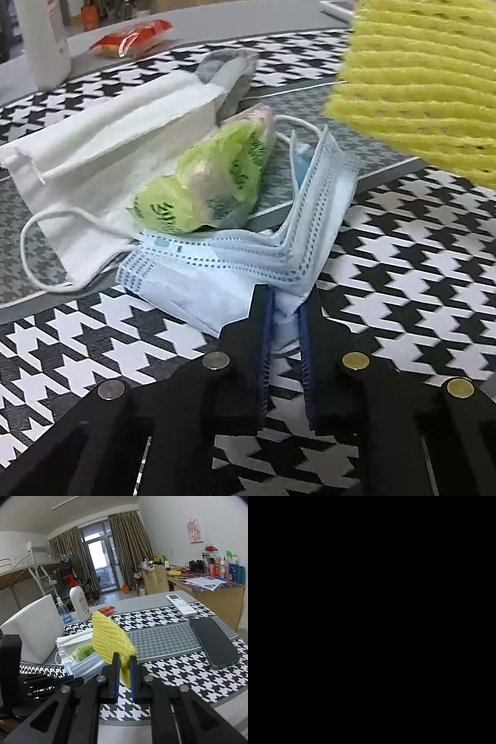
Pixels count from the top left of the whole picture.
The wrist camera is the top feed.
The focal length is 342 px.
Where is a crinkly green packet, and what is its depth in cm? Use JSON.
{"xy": [204, 180], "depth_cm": 13.2}
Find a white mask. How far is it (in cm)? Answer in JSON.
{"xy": [104, 153], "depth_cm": 12.8}
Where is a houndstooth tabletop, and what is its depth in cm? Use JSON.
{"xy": [420, 264], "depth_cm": 15.0}
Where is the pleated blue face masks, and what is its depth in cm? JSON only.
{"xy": [226, 264], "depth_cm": 12.2}
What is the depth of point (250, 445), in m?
0.095
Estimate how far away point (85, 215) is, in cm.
13.3
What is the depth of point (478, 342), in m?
0.123
